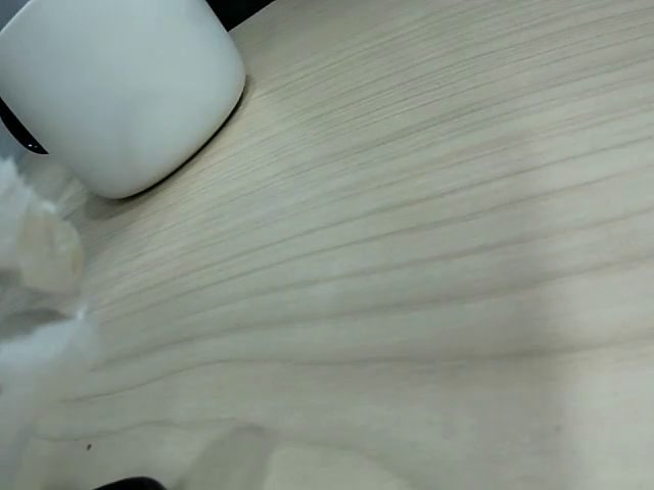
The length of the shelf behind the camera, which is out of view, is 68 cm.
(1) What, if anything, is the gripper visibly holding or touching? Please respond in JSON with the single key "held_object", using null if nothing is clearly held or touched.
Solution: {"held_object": null}
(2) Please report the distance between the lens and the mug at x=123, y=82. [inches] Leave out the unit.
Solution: 6.0
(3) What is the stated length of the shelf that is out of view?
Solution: 68 cm
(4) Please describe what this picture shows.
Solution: The picture shows a pale wood-grain surface with a white, rounded cup-like object at the upper left, a blurry whitish item at the left edge, and a small part of a black object at the bottom.
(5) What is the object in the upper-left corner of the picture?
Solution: A white, rounded cup-like object
